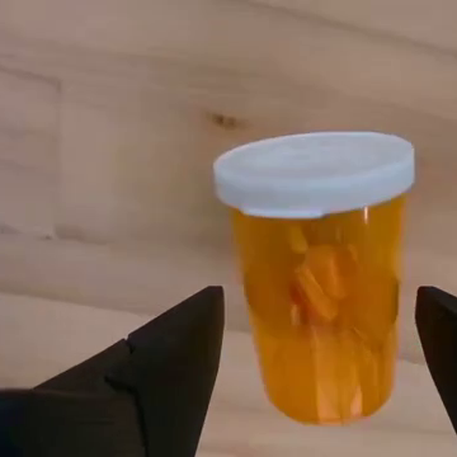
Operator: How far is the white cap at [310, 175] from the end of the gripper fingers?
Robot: approximately 3.6 cm
